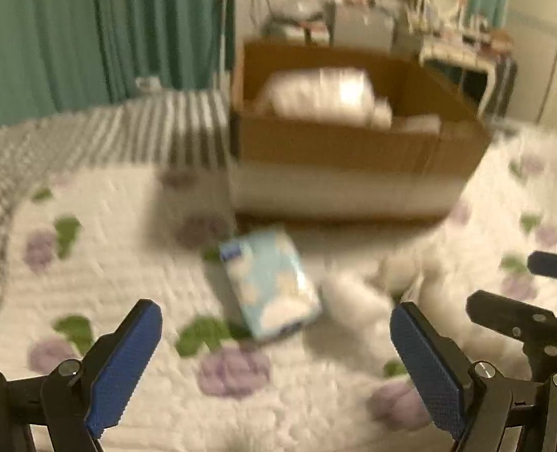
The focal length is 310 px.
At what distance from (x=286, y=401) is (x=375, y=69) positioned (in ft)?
1.180

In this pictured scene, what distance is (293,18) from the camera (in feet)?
4.906

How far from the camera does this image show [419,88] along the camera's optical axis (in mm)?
313

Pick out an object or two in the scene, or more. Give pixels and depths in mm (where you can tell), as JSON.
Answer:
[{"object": "cardboard box", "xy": [357, 144], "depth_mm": 194}, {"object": "white plush toy", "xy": [445, 303]}, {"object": "mirror", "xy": [452, 28]}, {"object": "light-blue tissue pack", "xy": [271, 285], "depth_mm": 216}]

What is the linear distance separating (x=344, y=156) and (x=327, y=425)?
0.179m

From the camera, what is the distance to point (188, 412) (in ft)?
0.551

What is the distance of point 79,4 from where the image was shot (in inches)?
46.76

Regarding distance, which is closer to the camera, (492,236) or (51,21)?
(492,236)

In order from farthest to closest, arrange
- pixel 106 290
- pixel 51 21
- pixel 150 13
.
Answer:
pixel 150 13, pixel 51 21, pixel 106 290

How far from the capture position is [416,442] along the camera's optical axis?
0.513ft

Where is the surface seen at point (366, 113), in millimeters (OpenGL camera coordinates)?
(70, 89, -228)

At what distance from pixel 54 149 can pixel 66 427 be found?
17.44 inches

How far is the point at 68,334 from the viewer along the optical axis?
0.190 metres

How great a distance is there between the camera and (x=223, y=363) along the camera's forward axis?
19.5 cm

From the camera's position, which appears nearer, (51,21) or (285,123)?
(285,123)

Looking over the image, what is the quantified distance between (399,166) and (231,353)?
0.589 ft

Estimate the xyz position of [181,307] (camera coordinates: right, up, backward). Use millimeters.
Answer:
(-73, -62, -220)

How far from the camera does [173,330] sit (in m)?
0.207
